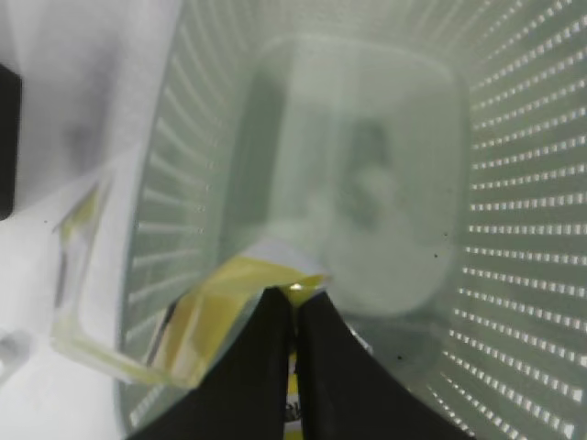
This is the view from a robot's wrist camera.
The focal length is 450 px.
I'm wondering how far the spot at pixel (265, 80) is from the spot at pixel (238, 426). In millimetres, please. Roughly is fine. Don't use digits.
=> one hundred ninety-six millimetres
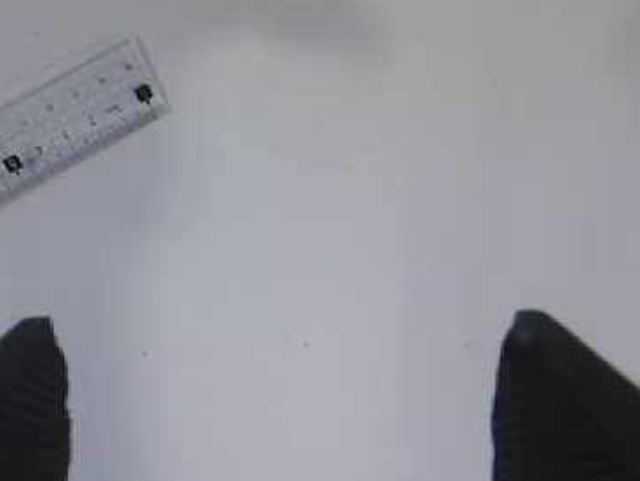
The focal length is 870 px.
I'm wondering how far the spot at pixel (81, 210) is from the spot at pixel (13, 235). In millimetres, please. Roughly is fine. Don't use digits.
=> twenty-five millimetres
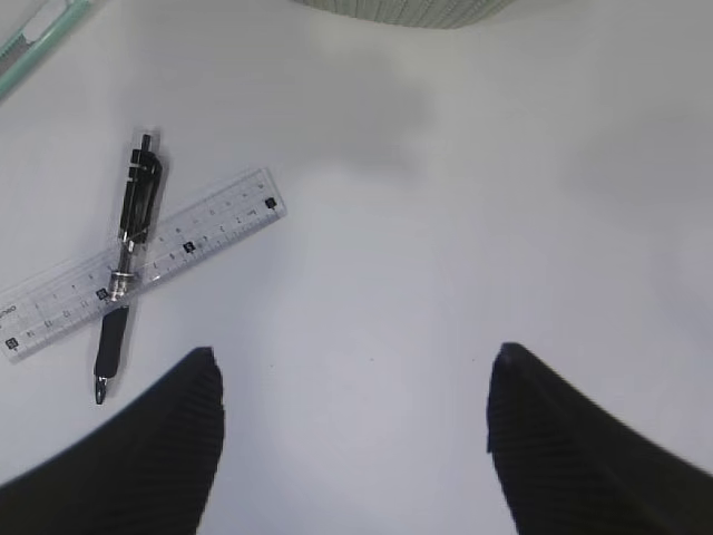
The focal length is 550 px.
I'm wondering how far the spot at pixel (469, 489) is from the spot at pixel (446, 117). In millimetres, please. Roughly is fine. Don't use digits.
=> two hundred fifteen millimetres
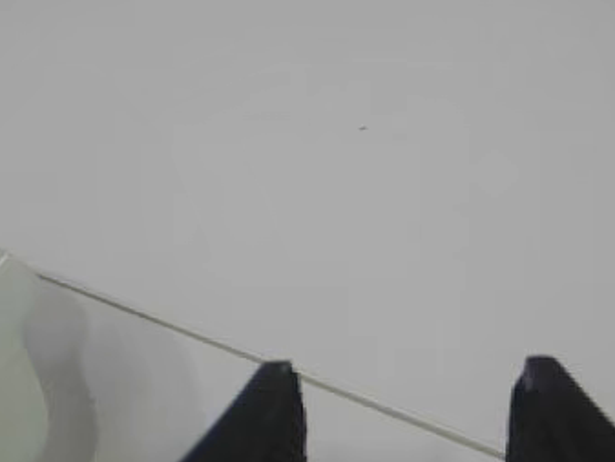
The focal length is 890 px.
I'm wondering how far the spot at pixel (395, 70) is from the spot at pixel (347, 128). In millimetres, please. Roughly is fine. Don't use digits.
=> seventy millimetres
